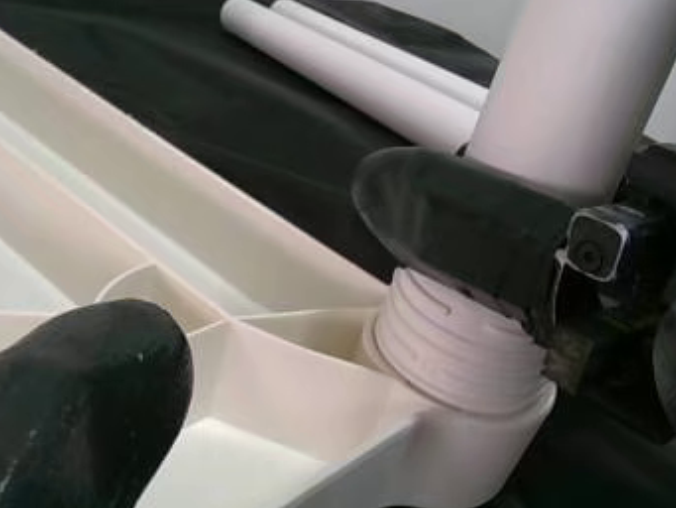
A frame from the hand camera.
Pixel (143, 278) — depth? 0.233 metres
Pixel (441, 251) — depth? 0.181 metres
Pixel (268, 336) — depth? 0.213 metres
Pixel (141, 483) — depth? 0.085 metres
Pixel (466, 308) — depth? 0.191 metres
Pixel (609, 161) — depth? 0.181 metres
